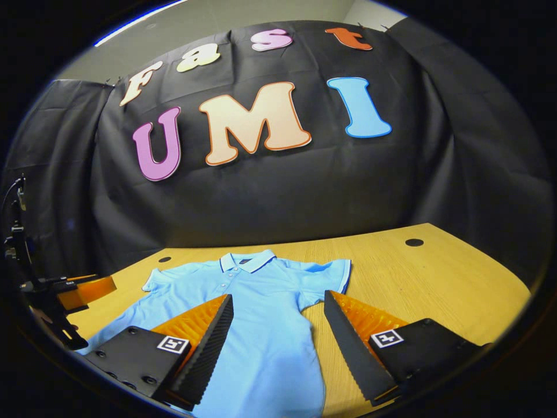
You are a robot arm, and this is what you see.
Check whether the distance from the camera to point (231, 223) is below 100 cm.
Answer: Yes.
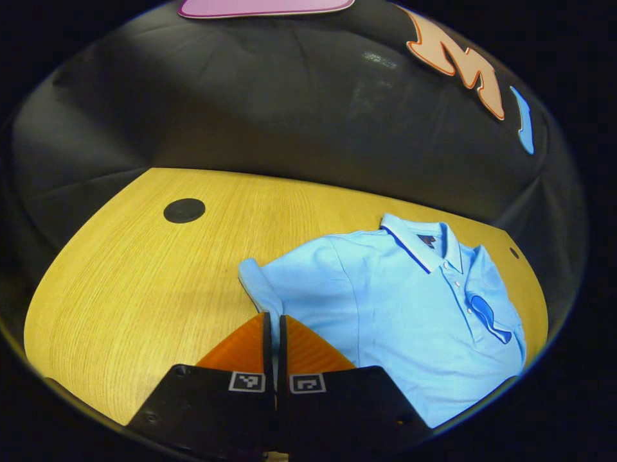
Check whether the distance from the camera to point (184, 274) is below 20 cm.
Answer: Yes.
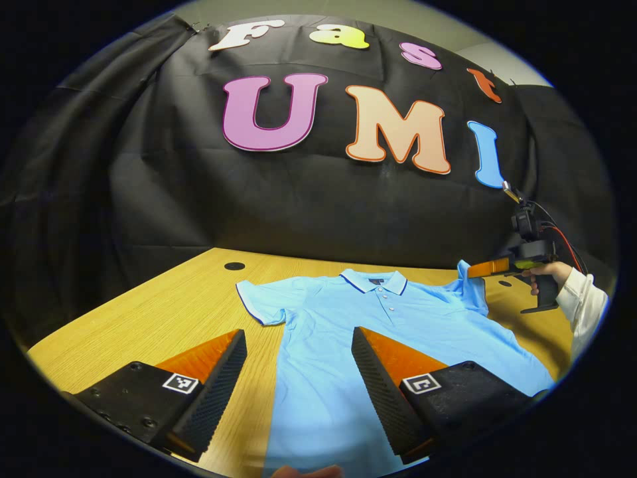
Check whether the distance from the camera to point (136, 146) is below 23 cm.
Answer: No.
